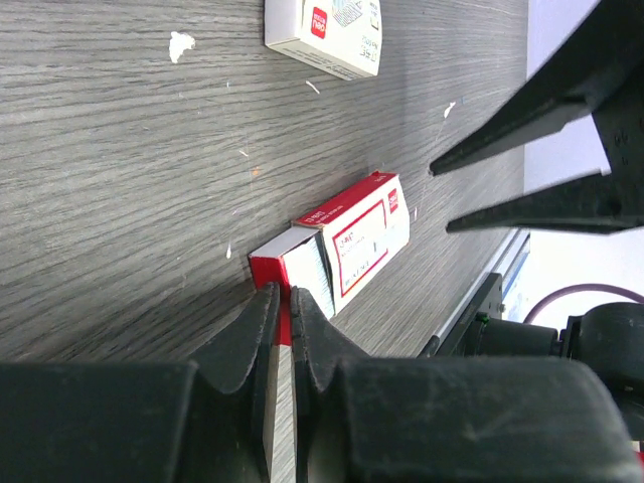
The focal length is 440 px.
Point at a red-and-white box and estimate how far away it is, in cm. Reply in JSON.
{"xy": [329, 254], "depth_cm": 16.0}
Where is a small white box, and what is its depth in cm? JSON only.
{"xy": [323, 32], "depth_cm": 14.5}
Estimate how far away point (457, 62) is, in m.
0.307
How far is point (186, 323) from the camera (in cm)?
13.0
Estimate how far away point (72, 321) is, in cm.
10.2
